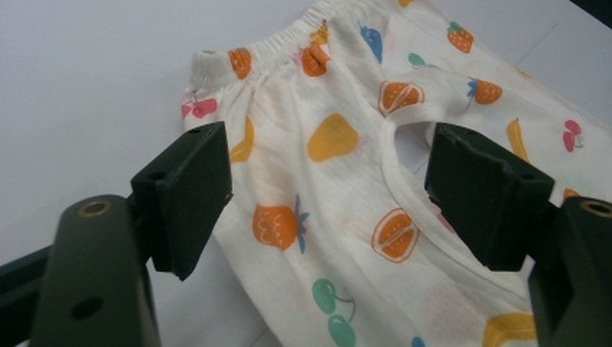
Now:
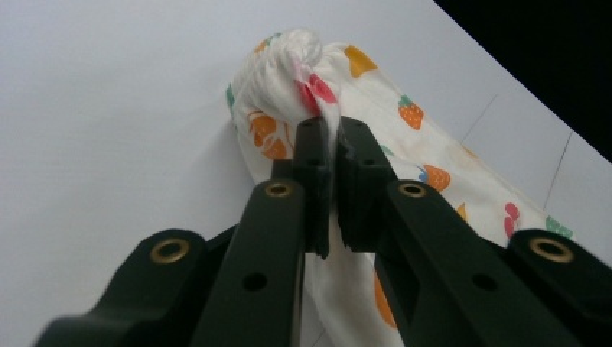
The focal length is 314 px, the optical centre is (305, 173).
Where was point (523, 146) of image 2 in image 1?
[588, 70]
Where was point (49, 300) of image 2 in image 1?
hidden
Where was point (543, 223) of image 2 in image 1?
[608, 139]
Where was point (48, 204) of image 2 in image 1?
[159, 99]
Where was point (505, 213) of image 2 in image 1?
[565, 128]
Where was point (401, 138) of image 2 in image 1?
[451, 59]
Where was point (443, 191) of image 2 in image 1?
[495, 103]
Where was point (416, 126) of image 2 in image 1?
[465, 50]
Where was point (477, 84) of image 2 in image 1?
[533, 13]
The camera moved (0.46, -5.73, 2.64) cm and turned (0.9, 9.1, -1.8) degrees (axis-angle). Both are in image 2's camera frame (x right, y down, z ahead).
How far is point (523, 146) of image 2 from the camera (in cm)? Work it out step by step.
Same point in image 1: (588, 70)
Lens distortion: small
With the camera's turn undone = (588, 70) rotated by (-0.9, -9.1, 1.8) degrees = (510, 94)
Disparity in y = 94 − 146 = -52 px
Pixels from centre = 94 − 173 = -79 px
Depth = (focal length × move down − pixels from centre × move ahead) / disparity = (314 × (-5.73) − (-79) × 2.64) / (-52) = (-1799.22 − (-208.56)) / (-52) = -1590.66 / (-52) = 30.6 cm
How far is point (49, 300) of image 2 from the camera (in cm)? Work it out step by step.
Same point in image 1: hidden, so can't triangulate
Depth ≈ 12.5 cm
